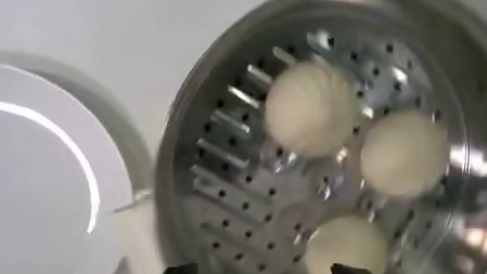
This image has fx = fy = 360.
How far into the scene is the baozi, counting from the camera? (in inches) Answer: Looks like 10.2 inches.
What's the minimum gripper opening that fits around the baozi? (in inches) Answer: I'd say 3.0 inches.
